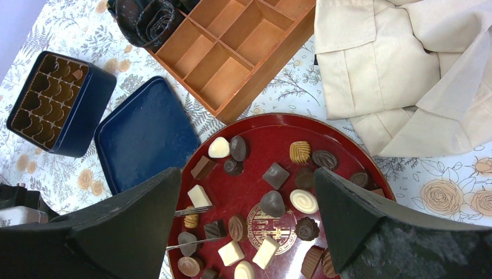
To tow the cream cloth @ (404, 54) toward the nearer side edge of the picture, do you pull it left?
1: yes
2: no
2
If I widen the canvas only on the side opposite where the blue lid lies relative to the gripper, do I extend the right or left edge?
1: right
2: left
1
